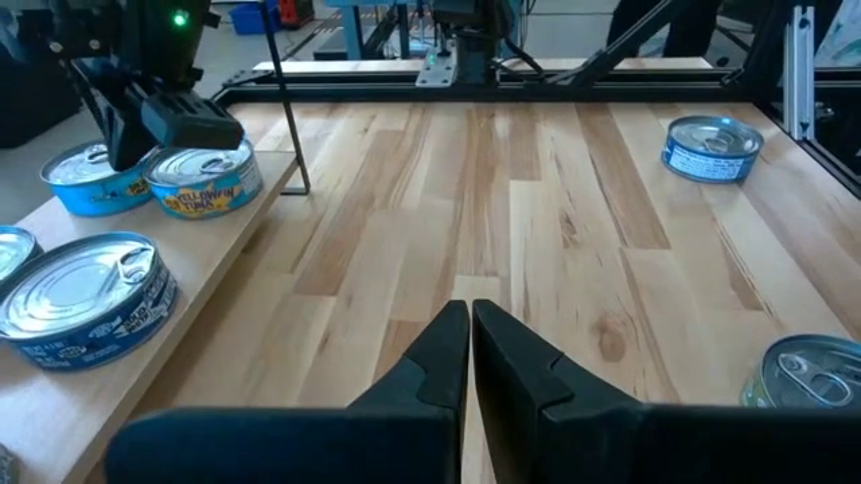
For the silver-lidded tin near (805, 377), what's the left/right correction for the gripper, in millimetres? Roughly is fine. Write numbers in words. Right by one hundred eighty-eight millimetres.
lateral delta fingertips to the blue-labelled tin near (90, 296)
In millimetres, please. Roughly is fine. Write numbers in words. Left by two hundred one millimetres.
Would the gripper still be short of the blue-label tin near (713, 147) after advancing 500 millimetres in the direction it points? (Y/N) N.
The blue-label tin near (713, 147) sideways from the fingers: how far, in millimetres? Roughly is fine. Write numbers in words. Right by two hundred sixty-eight millimetres.
